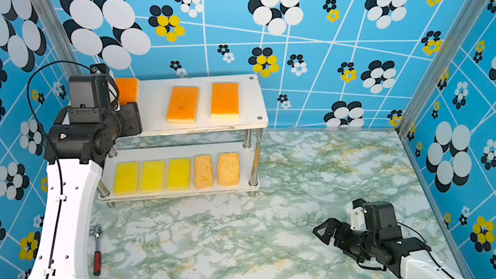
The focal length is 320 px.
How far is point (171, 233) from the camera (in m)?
0.957
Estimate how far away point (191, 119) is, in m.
0.752
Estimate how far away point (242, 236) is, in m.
0.951
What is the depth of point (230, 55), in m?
1.035
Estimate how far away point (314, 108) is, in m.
1.203
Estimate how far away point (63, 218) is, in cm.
42.8
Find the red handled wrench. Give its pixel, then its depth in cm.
(97, 254), 90.5 cm
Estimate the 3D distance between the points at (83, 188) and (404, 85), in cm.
109.0
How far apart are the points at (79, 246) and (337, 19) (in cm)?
90.5
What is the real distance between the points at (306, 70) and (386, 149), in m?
0.420
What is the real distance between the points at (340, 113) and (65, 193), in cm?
103.4
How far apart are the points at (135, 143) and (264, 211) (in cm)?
55.3
